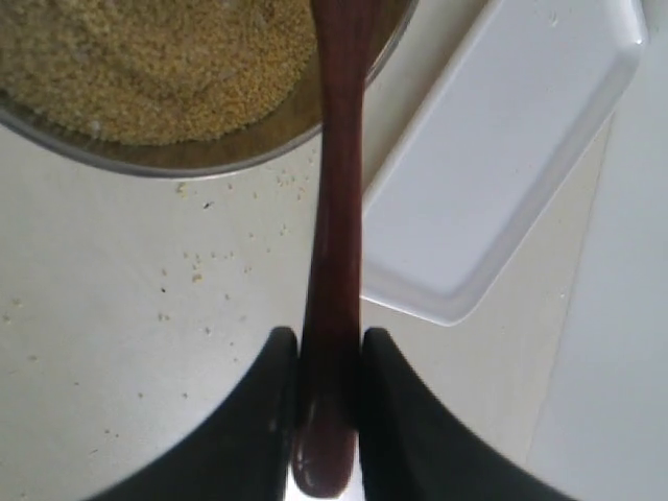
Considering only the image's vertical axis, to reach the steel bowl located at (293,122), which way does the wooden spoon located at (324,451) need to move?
up
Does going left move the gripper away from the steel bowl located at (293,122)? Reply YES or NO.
NO
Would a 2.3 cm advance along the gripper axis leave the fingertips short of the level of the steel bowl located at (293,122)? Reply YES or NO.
YES
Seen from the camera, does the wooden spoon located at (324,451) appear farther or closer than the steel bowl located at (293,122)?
closer
